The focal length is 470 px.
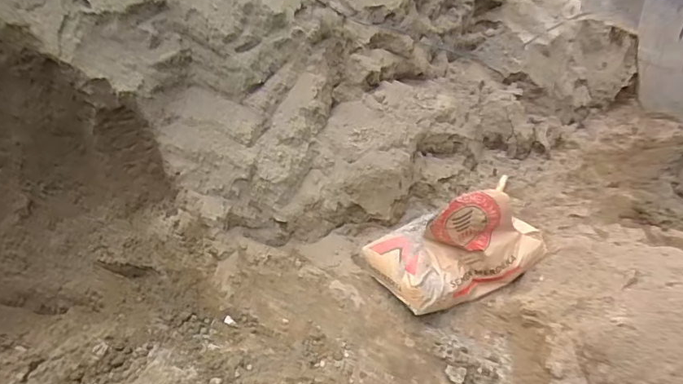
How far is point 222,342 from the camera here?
136.5 centimetres

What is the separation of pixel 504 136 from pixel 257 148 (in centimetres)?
112.1

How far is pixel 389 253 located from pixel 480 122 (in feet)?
2.67

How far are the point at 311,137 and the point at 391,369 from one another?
850 millimetres

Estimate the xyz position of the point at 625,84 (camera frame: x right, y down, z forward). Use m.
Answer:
(1.482, -0.560, 2.442)

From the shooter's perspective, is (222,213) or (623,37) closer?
(222,213)

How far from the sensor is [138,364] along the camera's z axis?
52.36 inches

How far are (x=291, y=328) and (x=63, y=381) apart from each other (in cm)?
67.4

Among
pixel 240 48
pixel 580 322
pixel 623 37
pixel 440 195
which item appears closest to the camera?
pixel 580 322

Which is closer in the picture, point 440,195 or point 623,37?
point 440,195

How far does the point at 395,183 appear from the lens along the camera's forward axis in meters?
1.82

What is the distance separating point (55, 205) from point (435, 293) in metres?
1.31

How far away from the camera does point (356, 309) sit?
160.4cm

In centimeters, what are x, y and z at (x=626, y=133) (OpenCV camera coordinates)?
(146.5, -30.1, 240.7)

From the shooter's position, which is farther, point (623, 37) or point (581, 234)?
point (623, 37)

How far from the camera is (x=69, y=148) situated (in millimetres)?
1590

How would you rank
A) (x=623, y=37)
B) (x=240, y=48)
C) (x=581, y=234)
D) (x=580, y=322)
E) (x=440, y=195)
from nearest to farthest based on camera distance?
(x=580, y=322) → (x=240, y=48) → (x=581, y=234) → (x=440, y=195) → (x=623, y=37)

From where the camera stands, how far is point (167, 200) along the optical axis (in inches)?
67.33

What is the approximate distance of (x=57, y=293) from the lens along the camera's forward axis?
1539mm

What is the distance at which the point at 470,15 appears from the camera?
232.3 centimetres

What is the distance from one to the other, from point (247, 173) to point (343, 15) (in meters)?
0.73

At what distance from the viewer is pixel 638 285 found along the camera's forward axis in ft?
4.29

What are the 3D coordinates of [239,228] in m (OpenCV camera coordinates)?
(-0.366, 0.132, 1.699)
